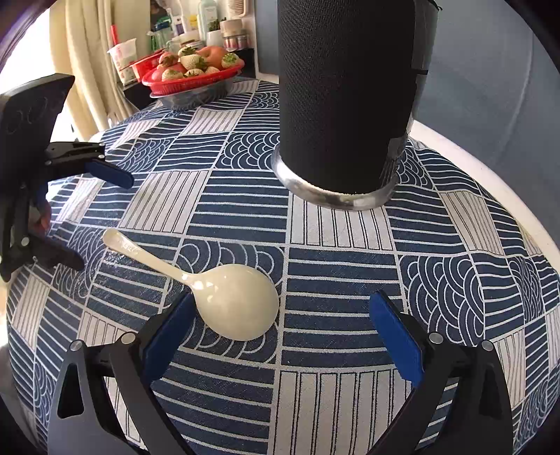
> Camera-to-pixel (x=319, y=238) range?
5.5 in
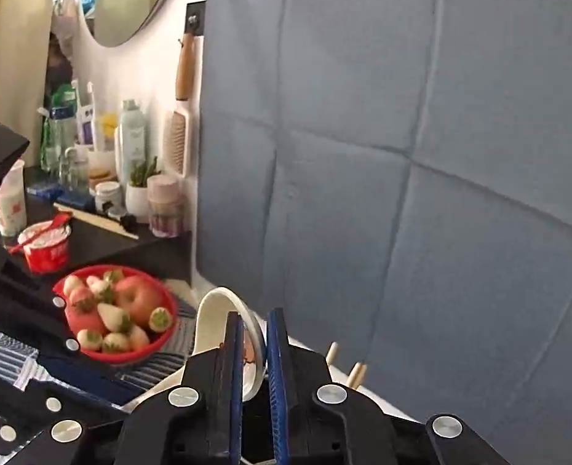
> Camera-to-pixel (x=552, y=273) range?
11.2 in
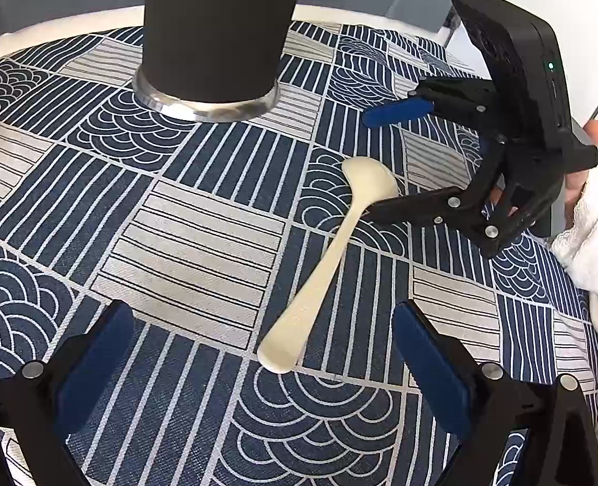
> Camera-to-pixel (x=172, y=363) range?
4.4 in
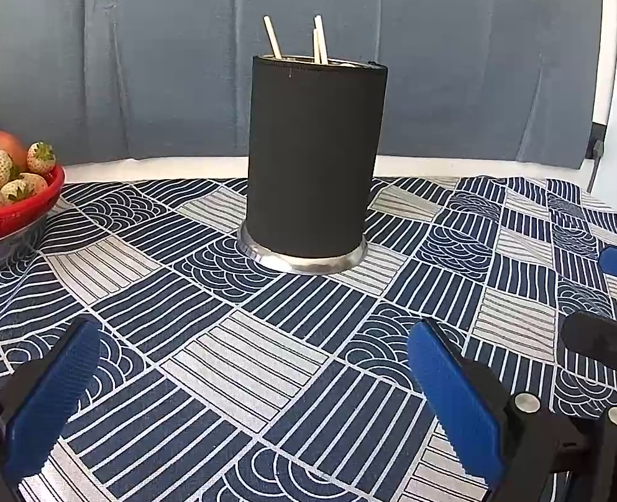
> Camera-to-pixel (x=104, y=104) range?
16.5 in
